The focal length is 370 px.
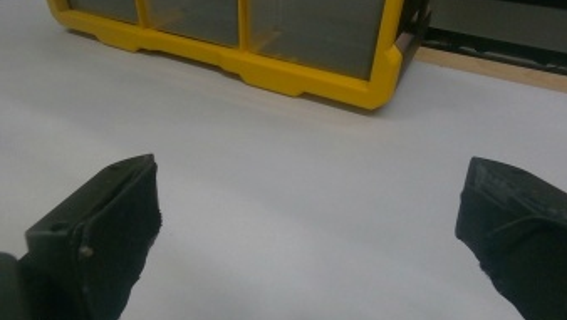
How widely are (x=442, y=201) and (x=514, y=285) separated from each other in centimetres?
15.2

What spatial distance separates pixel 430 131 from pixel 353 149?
6.8 centimetres

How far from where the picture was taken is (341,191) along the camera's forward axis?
229 mm

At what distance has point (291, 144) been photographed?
26.5cm

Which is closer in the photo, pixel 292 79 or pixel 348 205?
pixel 348 205

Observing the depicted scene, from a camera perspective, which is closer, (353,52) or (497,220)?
(497,220)

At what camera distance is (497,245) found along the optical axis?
0.266 feet

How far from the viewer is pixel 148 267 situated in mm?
181

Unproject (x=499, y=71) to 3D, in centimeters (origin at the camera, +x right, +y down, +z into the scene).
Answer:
(21.5, -8.9, 36.8)

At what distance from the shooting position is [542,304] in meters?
0.073

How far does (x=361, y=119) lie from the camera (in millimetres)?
292

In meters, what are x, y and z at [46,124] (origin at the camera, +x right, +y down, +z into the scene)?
(-0.183, -0.027, 0.273)

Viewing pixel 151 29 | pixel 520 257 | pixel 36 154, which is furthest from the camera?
pixel 151 29

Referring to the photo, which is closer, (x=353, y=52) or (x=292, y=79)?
(x=353, y=52)

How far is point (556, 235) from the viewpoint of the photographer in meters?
0.070

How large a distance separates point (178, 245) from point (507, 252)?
0.510 ft

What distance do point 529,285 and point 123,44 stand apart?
1.325ft

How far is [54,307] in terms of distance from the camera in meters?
0.059

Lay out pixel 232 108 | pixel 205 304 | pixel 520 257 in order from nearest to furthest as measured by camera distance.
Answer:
pixel 520 257, pixel 205 304, pixel 232 108

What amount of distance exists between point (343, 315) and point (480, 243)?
0.099 m

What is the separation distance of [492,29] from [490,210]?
1966mm

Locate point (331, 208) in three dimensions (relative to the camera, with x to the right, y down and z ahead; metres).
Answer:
(0.028, 0.029, 0.217)

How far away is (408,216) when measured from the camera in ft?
0.703
